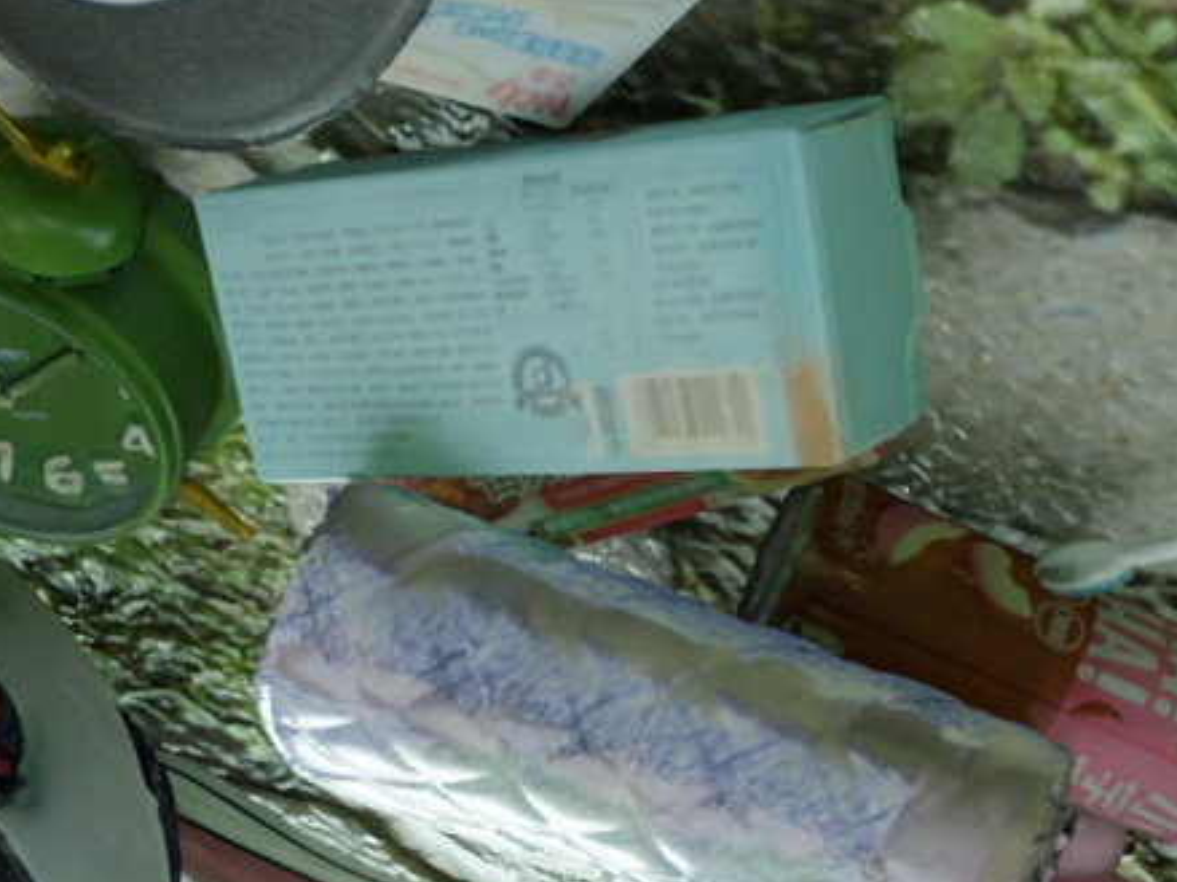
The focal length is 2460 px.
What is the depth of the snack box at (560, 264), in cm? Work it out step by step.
Edge pixels: (224, 351), (919, 264)
Actual size ≈ 16.7 cm
Size in pixels = √((919 - 224)² + (351 - 264)²) = 700 px
Depth = focal length × actual size / size in pixels = 2460 × 16.7 / 700 = 58.7 cm
